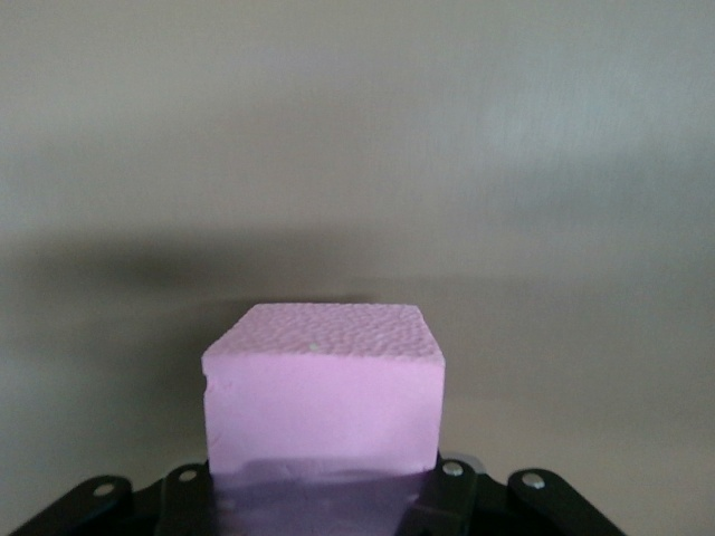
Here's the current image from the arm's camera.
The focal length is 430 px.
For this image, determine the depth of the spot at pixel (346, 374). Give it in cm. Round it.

10 cm

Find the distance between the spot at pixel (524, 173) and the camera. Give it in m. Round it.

0.21 m

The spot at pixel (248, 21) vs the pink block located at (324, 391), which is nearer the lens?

the pink block located at (324, 391)

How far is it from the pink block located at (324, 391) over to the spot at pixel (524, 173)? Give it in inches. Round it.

6 in

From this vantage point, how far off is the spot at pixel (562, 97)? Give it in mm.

201 mm

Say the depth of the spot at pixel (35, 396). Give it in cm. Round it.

24 cm

